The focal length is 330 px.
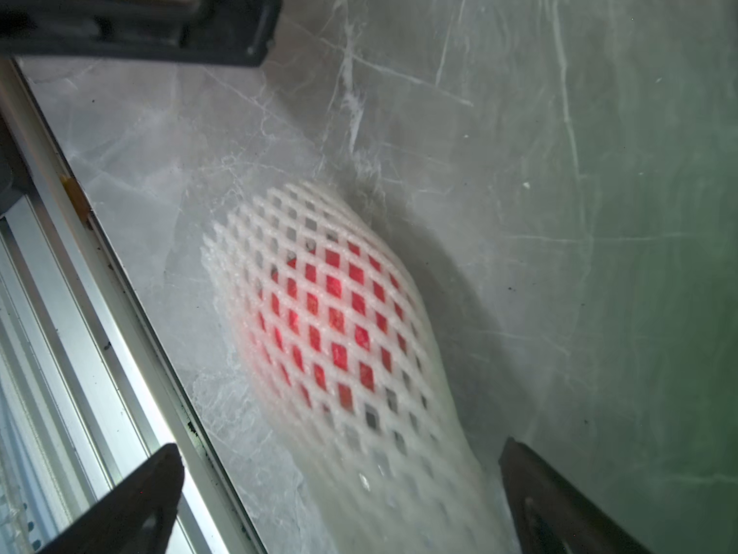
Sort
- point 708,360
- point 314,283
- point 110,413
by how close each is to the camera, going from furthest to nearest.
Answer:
point 110,413 > point 708,360 > point 314,283

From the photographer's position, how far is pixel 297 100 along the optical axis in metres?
0.18

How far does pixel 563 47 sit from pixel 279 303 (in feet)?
0.57

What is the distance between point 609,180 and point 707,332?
0.07m

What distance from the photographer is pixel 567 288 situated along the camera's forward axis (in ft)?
0.51

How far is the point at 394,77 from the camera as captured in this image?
0.17 m

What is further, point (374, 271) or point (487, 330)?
point (487, 330)

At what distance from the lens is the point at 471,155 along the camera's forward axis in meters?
0.16

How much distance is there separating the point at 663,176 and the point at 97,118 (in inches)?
12.22

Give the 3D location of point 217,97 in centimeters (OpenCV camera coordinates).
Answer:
(-8.9, -9.9, 18.5)

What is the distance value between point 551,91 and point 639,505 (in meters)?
0.17

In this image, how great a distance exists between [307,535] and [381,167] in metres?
0.17

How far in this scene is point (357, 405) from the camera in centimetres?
10.6

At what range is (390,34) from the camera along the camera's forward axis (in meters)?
0.17

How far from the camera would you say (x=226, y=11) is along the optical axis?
0.06 metres

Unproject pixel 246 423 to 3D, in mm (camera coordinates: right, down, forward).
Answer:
(-65, 71, 167)

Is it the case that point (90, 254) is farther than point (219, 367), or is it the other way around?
point (90, 254)

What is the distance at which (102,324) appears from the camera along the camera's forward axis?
0.18 m

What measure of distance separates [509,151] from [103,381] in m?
0.25

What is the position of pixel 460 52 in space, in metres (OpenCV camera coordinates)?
(0.046, -0.106, 0.169)

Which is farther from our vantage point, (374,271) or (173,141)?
(173,141)

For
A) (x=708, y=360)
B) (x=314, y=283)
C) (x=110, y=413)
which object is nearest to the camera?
(x=314, y=283)

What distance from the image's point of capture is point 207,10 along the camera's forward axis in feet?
0.19
